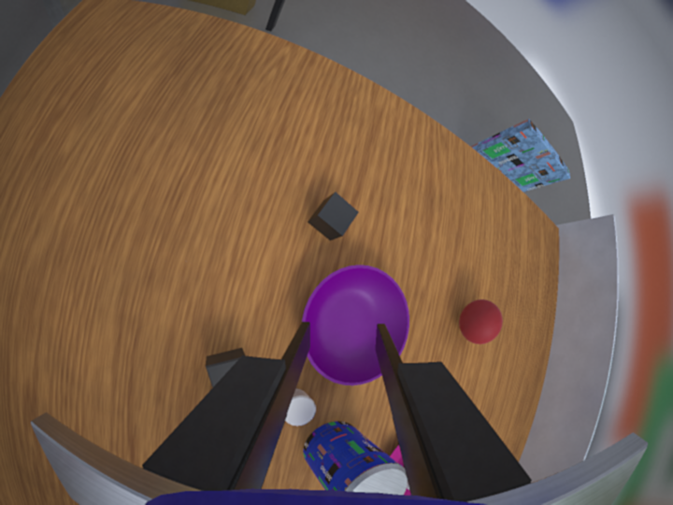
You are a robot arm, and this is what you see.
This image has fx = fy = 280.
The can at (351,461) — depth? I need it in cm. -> ~20.5 centimeters
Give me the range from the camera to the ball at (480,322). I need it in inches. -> ~13.1 inches
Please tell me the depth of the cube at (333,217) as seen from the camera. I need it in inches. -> ~11.0 inches
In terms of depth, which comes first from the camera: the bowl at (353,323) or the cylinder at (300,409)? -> The cylinder
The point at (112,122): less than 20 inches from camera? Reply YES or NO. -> YES
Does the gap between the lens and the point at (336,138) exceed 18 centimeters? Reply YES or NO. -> YES
